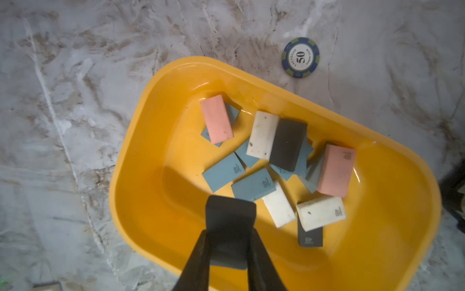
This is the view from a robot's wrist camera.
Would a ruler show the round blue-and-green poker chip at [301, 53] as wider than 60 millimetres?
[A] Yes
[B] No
[B] No
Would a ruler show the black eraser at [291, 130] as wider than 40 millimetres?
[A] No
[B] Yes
[A] No
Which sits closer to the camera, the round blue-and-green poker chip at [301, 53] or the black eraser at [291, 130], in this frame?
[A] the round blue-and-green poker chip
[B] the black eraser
[B] the black eraser
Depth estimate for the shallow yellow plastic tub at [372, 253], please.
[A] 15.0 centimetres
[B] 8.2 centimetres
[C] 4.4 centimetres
[A] 15.0 centimetres
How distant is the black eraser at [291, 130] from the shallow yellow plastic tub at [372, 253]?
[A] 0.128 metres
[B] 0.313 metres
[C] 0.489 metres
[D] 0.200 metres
[A] 0.128 metres
